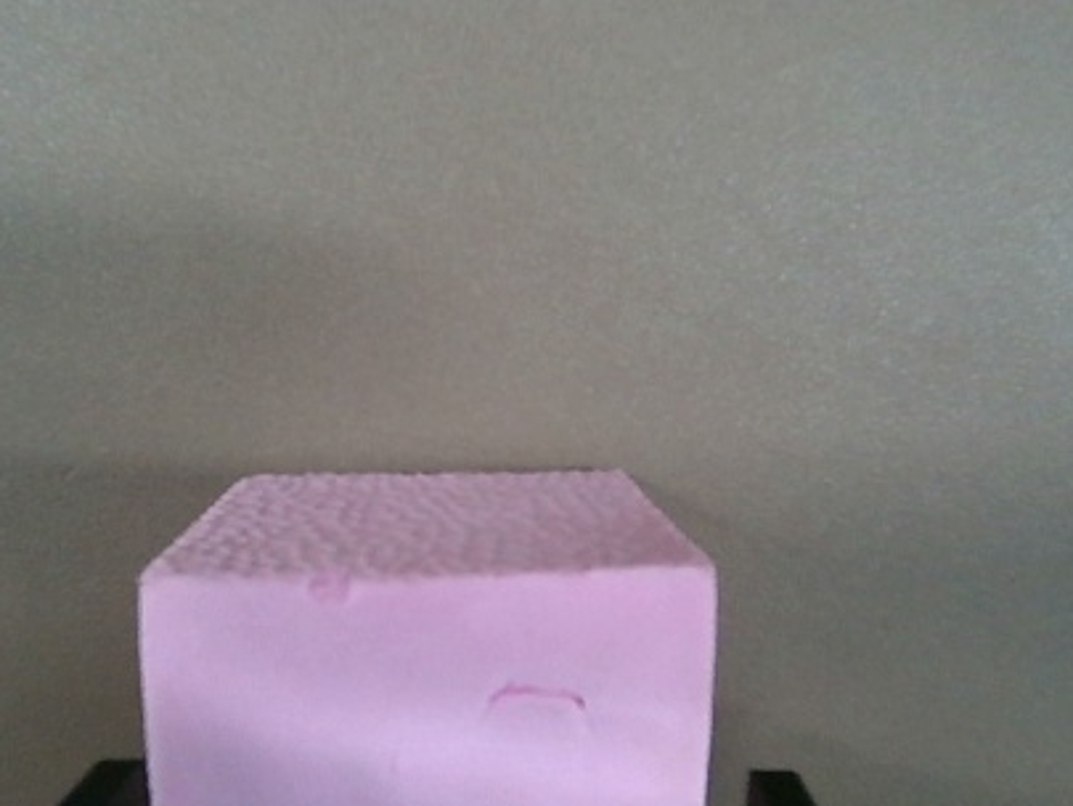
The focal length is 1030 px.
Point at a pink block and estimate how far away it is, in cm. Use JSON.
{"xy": [427, 688], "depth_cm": 10.4}
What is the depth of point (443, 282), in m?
0.157
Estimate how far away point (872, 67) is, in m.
0.156
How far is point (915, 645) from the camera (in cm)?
17.1
